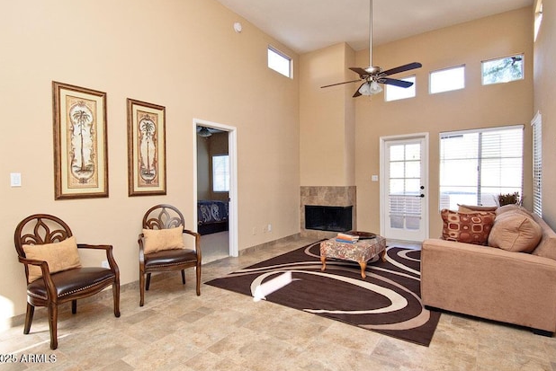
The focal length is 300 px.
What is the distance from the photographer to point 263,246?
5.71 metres

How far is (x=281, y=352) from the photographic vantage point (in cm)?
224

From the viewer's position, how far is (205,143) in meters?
9.86

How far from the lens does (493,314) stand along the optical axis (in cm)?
254

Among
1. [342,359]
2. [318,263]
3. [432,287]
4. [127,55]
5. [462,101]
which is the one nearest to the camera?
[342,359]

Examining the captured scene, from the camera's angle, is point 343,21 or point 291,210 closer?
point 343,21

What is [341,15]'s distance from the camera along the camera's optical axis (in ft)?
16.9

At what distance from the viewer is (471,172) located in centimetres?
543

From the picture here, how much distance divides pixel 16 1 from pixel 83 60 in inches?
25.6

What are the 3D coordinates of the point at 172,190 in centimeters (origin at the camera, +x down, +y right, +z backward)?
(7, -146, -410)

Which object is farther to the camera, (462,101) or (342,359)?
(462,101)

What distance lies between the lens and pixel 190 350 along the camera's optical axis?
2.27 metres

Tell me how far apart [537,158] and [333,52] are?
4076 millimetres

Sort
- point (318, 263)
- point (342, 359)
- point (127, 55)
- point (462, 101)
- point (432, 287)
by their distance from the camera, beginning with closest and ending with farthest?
point (342, 359) → point (432, 287) → point (127, 55) → point (318, 263) → point (462, 101)

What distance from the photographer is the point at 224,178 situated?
9.47 m

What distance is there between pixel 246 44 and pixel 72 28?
2854 millimetres

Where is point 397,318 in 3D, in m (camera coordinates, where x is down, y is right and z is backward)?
(1.23, 1.10, -2.75)

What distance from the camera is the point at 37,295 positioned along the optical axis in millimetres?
2354

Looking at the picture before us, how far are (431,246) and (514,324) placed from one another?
2.94ft

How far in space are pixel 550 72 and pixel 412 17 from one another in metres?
2.64

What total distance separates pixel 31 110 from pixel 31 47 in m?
0.60

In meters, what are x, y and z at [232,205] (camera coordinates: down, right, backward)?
(0.34, -0.78, -5.09)
